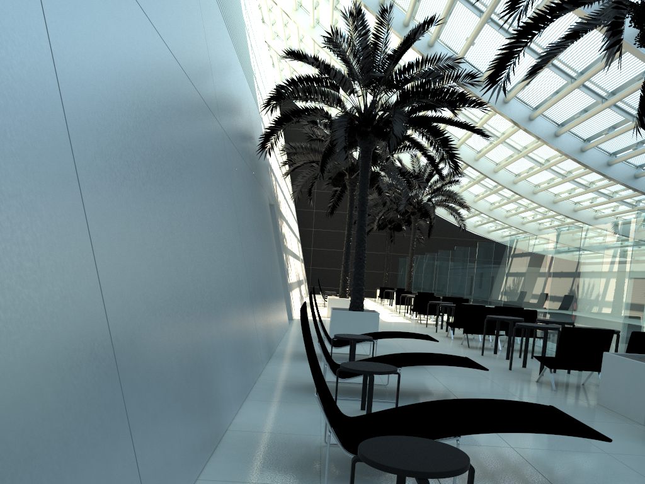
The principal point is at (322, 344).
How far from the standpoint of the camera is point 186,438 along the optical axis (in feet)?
11.3

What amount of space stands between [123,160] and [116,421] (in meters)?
1.53

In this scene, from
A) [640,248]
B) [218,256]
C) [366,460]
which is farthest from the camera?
[640,248]

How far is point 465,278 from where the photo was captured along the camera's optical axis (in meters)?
19.7

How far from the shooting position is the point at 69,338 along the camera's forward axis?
6.96 ft

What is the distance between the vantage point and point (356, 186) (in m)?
17.2

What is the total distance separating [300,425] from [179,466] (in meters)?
1.85

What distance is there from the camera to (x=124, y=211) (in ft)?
9.73

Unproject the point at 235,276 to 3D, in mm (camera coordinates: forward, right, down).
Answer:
(6476, -1021, -800)

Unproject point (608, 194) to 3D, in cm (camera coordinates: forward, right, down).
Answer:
(2035, 1061, -555)

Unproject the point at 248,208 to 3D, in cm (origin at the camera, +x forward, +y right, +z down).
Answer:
(889, -120, -220)

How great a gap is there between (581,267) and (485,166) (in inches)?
533

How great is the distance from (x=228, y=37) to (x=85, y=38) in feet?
26.9

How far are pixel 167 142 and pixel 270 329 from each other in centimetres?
535

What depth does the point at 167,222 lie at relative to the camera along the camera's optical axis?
12.5 feet

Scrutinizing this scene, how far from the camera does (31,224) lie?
1964 mm

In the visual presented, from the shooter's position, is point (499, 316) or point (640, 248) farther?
point (499, 316)

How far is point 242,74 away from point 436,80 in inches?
160

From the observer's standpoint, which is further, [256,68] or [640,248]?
[256,68]

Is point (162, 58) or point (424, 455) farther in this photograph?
point (162, 58)

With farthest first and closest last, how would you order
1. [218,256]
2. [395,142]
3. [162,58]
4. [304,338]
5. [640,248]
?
[395,142] → [640,248] → [218,256] → [162,58] → [304,338]

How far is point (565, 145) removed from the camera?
56.3 feet

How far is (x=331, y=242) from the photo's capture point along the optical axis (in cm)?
3598
